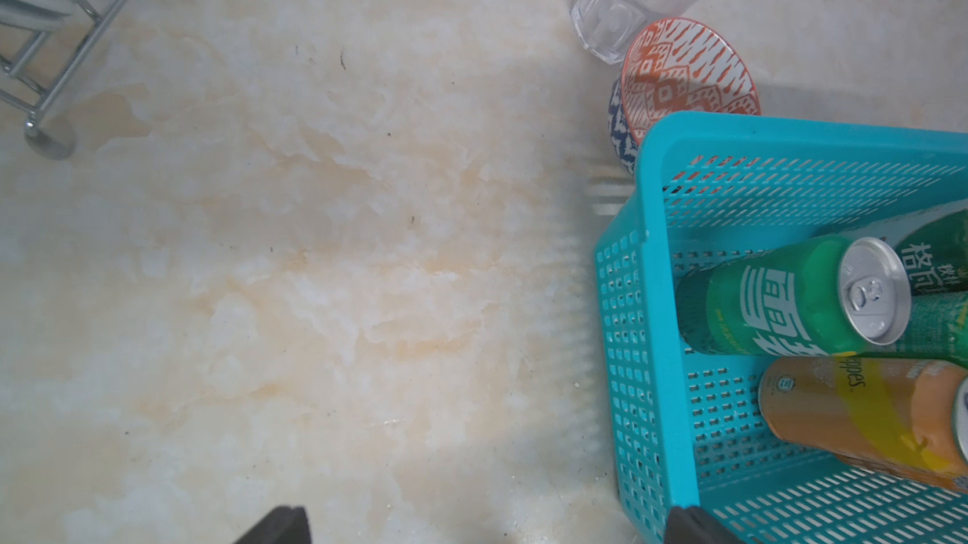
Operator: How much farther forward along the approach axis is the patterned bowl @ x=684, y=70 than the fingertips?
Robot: approx. 254 mm
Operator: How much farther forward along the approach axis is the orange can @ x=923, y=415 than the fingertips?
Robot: approx. 104 mm
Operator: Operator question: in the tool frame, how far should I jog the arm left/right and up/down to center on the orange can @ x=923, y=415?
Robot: 254 mm to the right / 68 mm down
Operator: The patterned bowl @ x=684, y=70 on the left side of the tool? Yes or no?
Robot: no
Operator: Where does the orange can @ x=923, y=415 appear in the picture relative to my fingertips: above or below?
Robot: above
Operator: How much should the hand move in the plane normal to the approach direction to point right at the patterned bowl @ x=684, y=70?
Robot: 151 mm to the right / 96 mm up
